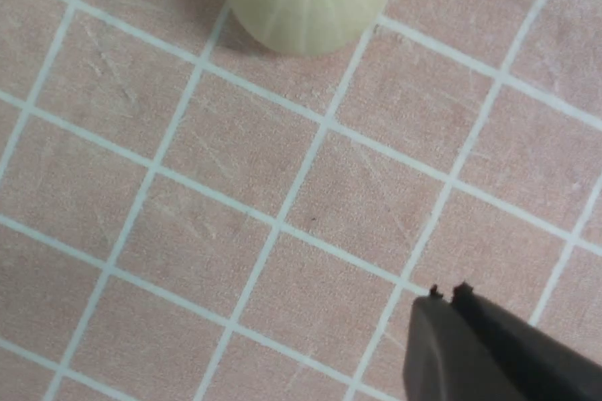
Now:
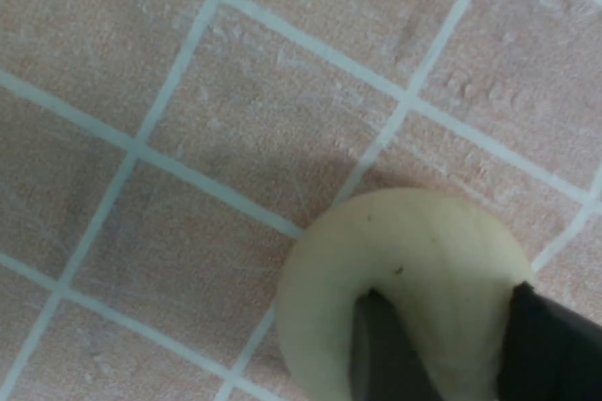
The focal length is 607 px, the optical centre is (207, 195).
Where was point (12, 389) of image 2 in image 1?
[40, 91]
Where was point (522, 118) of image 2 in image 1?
out of view
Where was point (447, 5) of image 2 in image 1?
out of view
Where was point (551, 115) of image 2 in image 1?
out of view
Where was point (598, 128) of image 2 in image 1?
out of view
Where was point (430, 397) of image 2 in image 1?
on the gripper
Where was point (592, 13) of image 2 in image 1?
out of view
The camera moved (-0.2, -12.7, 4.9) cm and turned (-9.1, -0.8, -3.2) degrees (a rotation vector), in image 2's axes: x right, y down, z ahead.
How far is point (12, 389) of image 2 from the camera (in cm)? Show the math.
In image 1: (40, 91)
Lens distortion: small
Corrected for the turn = (40, 91) rotated by (9.1, 0.8, 3.2) degrees = (51, -21)
Disparity in y = -21 − 389 = -410 px
Pixels from centre = -21 − 195 = -216 px
Depth = (focal length × move down − pixels from centre × move ahead) ÷ disparity = (607 × (-12.7) − (-216) × 4.9) ÷ (-410) = (-7708.9 − (-1058.4)) ÷ (-410) = -6650.5 ÷ (-410) = 16.2 cm
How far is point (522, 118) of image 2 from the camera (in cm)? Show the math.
In image 1: out of view, so can't triangulate
Estimated depth ≈ 14.9 cm
